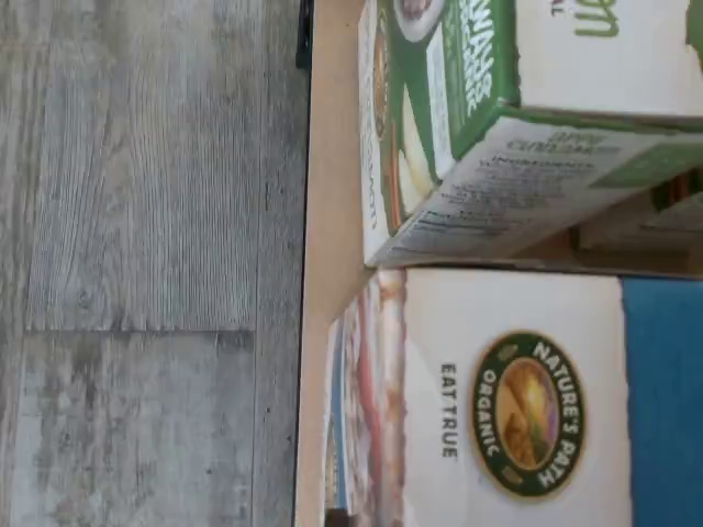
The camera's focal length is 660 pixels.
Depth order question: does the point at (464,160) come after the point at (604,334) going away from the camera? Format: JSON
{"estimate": true}
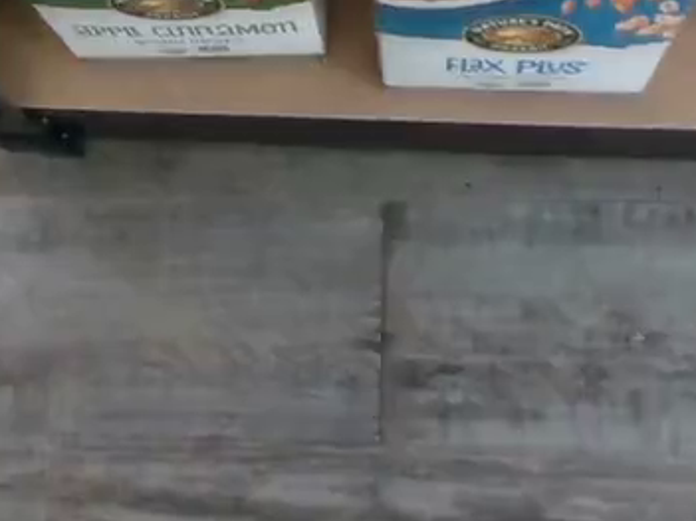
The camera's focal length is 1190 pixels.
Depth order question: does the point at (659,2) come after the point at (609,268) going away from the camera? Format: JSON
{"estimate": false}
